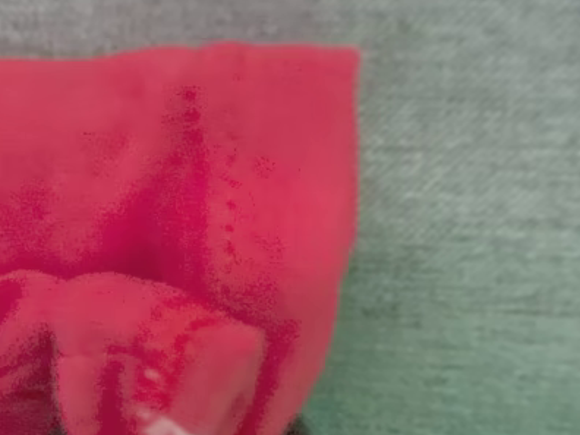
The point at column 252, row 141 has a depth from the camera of 8.3cm.
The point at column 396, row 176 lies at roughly 9.3cm from the camera.
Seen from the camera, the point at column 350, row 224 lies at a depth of 8.3cm.
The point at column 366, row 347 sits 9.3cm from the camera.
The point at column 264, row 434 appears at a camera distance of 8.0cm.
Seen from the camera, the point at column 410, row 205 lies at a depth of 9.3cm.
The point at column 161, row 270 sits 8.4cm from the camera.
